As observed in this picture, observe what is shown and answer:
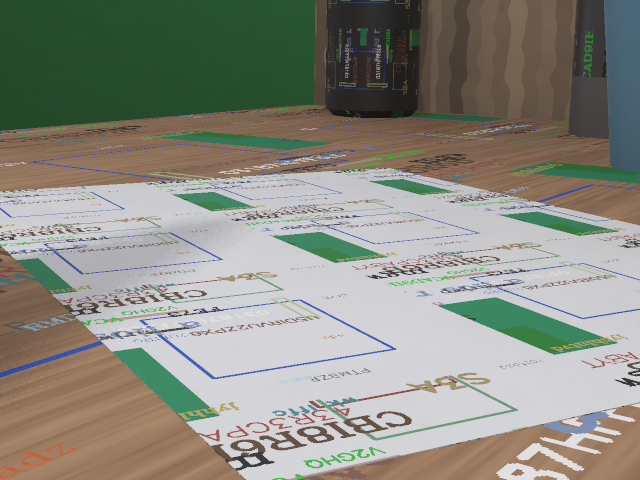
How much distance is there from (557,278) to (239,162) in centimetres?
26.7

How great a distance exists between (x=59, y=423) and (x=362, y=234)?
6.92 inches

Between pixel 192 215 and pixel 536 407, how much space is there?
0.206 m

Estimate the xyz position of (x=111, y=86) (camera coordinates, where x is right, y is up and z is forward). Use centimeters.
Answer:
(-80.7, 59.4, 383.6)

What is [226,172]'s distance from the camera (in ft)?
1.565

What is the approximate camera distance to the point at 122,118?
384.9 cm

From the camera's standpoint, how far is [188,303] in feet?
0.803

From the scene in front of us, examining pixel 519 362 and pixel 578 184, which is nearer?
pixel 519 362

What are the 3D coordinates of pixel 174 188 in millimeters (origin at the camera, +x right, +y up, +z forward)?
(-62, 22, 425)

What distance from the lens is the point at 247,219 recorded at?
356 mm

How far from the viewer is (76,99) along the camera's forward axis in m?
3.885

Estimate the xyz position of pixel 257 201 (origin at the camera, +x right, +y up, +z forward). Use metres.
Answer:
(-0.025, 0.015, 0.394)

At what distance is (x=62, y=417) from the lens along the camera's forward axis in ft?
0.565

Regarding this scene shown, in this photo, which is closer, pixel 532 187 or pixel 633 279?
pixel 633 279

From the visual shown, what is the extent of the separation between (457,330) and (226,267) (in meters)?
0.083

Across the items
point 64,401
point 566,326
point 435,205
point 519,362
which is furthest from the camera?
point 435,205

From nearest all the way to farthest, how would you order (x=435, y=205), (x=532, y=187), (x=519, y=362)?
(x=519, y=362) → (x=435, y=205) → (x=532, y=187)

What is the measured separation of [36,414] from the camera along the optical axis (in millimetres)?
173

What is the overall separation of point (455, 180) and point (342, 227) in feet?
0.431

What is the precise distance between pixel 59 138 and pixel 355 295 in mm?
409

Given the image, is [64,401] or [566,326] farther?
[566,326]

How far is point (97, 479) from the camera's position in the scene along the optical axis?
149 millimetres

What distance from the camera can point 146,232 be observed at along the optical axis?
33.1cm
